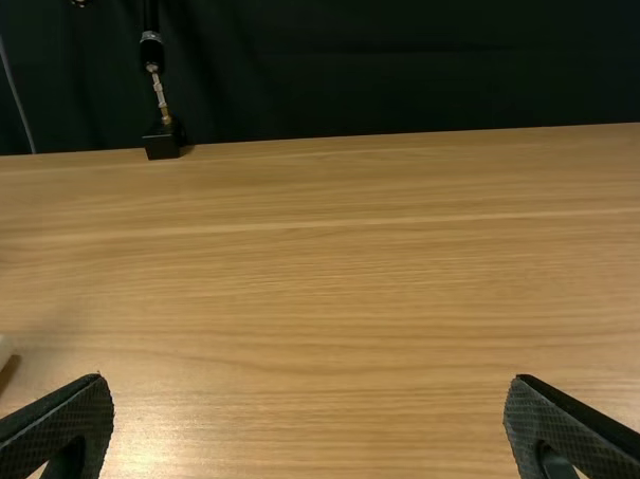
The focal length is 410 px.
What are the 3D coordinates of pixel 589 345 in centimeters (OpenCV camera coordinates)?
(18.3, 7.2, 28.1)

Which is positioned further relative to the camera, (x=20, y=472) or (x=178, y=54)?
(x=178, y=54)

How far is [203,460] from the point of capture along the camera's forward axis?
8.87 inches

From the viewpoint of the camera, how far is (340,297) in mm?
329

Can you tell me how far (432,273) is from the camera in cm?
34.8

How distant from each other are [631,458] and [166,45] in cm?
72.9

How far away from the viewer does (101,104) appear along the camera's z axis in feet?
2.257

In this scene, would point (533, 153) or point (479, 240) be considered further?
point (533, 153)

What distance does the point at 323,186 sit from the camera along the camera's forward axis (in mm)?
483

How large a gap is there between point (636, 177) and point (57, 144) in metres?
0.878

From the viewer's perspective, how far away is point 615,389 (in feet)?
0.829

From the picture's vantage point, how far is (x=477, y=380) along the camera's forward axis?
26.2 centimetres

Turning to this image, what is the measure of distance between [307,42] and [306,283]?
0.440 m

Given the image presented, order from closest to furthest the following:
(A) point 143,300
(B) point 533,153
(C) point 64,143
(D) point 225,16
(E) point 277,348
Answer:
1. (E) point 277,348
2. (A) point 143,300
3. (B) point 533,153
4. (D) point 225,16
5. (C) point 64,143

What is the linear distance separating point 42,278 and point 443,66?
0.598 meters

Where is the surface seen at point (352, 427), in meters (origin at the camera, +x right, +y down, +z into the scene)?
(0.019, 0.111, 0.239)

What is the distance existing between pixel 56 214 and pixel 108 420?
0.455 meters

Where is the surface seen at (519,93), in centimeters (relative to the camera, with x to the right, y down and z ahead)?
(31.0, -22.7, 64.7)

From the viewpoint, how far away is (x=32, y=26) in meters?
0.626

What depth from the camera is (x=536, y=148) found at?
1.766 ft

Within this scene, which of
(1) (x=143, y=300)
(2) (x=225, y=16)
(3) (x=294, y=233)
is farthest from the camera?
(2) (x=225, y=16)

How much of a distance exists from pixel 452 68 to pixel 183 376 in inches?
23.03

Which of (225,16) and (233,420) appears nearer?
(233,420)
